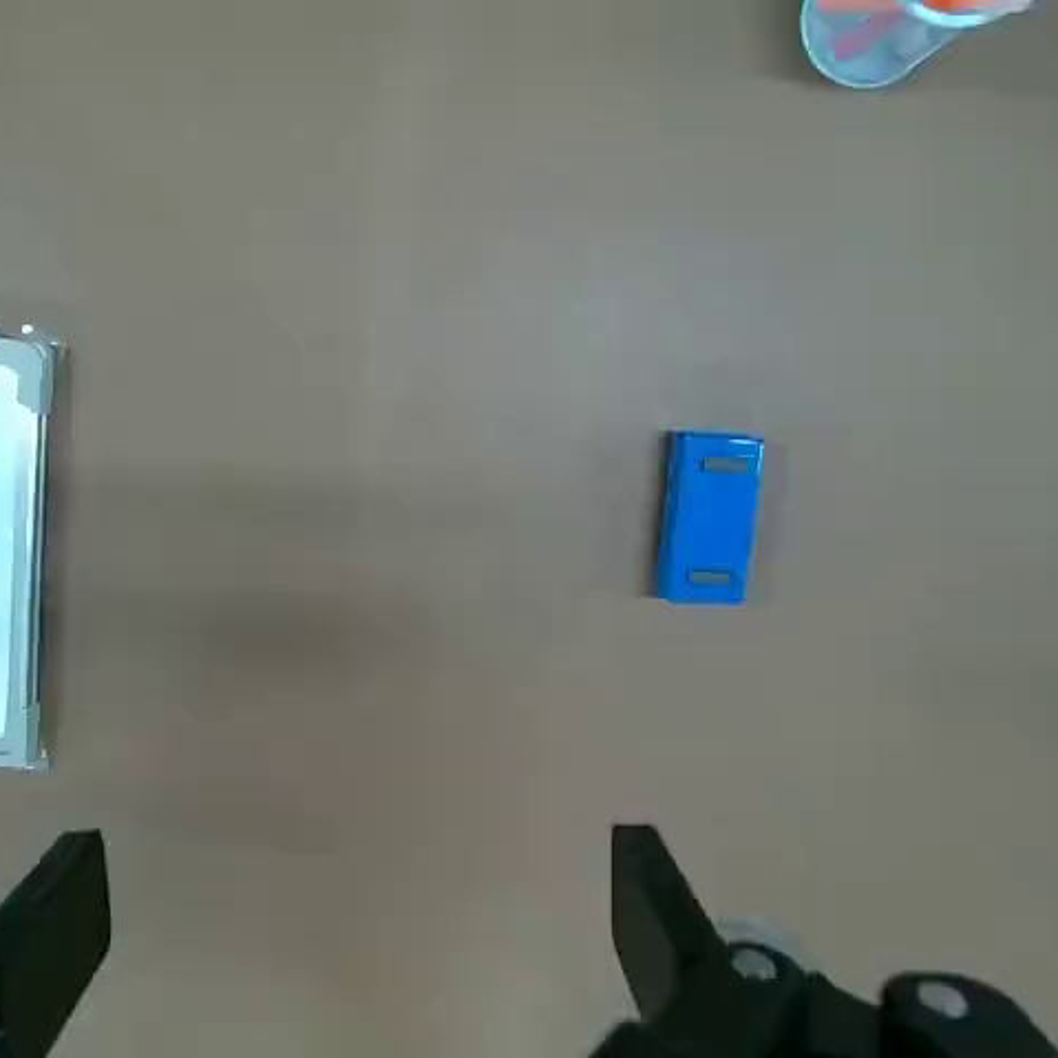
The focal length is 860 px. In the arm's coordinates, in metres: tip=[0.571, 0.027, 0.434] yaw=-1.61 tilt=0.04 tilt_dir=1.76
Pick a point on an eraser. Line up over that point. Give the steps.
Eraser: at (710, 517)
Going straight down, the gripper lands at: (430, 533)
Offset right in the image ≈ 0.177 m
Offset up in the image ≈ 0.014 m
Image right, in the arm's axes = (cos(yaw), sin(yaw)) = (cos(-1.61), sin(-1.61)) = (-0.039, -0.999)
Image up, in the arm's axes = (-sin(yaw), cos(yaw)) = (0.999, -0.039)
Move = offset right * image right + offset up * image up = 0.177 * (-0.039, -0.999) + 0.014 * (0.999, -0.039) = (0.007, -0.177) m
New position = tip + move = (0.571, 0.027) + (0.007, -0.177) = (0.578, -0.150) m
Distance to move = sqrt(0.007^2 + (-0.177)^2) = 0.177 m
Lined up before the move (within 0.02 m)? 0.177 >= 0.02, so no
